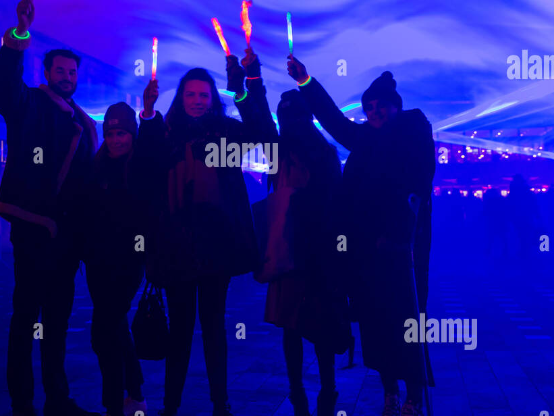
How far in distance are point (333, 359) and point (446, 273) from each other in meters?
10.8

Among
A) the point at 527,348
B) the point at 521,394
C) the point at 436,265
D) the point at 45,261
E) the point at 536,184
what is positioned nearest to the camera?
the point at 45,261

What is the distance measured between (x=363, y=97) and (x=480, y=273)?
10.8 m

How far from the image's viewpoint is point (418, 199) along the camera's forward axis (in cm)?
400

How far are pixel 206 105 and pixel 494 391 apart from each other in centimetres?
286

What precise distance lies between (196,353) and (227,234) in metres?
2.97

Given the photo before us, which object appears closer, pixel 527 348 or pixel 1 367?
pixel 1 367

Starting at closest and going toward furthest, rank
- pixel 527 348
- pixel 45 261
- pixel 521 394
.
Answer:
1. pixel 45 261
2. pixel 521 394
3. pixel 527 348

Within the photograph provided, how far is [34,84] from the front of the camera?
37857 millimetres

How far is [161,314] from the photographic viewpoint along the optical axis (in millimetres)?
4007

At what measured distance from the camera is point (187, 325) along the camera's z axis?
150 inches

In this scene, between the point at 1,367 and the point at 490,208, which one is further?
the point at 490,208

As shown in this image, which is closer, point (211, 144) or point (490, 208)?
point (211, 144)

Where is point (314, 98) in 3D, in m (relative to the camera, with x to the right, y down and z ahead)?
(0.23, -0.70, 4.48)

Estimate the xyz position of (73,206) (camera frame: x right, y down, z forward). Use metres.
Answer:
(-1.15, -0.01, 3.95)

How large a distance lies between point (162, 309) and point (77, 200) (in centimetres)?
79

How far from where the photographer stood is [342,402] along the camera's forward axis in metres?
4.70

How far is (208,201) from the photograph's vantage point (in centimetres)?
378

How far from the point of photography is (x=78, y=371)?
18.6ft

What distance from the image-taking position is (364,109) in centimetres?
425

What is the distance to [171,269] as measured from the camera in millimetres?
3726

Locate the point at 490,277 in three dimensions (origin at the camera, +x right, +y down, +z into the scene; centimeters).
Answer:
(404, 130, 1361)

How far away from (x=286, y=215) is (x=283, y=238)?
136mm
